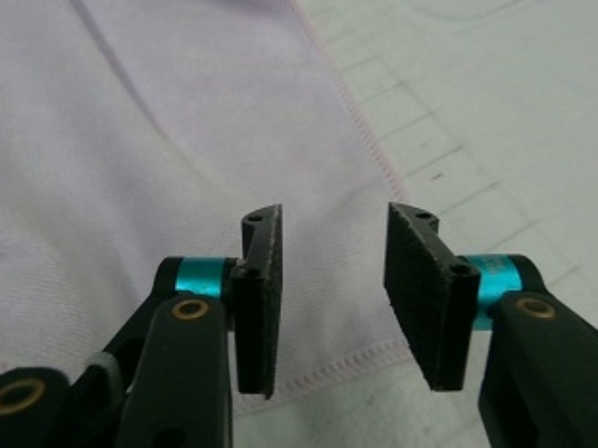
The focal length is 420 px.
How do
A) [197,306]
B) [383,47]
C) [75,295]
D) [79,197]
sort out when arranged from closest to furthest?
[197,306], [75,295], [79,197], [383,47]

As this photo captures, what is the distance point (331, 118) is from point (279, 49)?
0.149ft

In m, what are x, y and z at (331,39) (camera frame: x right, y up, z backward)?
(0.015, 0.083, -0.188)

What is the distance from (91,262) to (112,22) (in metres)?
0.127

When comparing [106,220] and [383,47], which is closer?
[106,220]

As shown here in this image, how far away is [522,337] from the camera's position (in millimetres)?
62

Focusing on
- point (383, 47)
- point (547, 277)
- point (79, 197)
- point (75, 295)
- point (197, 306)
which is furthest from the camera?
point (383, 47)

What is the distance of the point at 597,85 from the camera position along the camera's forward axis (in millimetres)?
170

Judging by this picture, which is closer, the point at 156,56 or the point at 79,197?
the point at 79,197

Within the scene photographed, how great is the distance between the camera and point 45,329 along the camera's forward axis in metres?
0.097

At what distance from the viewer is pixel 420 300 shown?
0.275 ft

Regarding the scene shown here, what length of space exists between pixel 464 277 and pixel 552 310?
0.014 metres

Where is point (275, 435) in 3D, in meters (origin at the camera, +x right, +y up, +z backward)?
(-0.007, -0.060, -0.118)

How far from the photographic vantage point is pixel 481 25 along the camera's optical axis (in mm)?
188

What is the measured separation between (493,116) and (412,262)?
0.351 ft

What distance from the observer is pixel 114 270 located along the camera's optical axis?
135mm

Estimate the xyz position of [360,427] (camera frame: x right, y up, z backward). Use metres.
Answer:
(0.017, -0.058, -0.118)

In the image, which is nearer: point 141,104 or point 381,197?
point 381,197

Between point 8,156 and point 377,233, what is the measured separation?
14.7cm

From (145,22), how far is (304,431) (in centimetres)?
19.2

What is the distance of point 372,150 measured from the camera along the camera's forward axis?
16.0 centimetres

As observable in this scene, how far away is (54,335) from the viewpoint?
0.319 ft

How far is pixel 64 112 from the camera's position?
0.176m
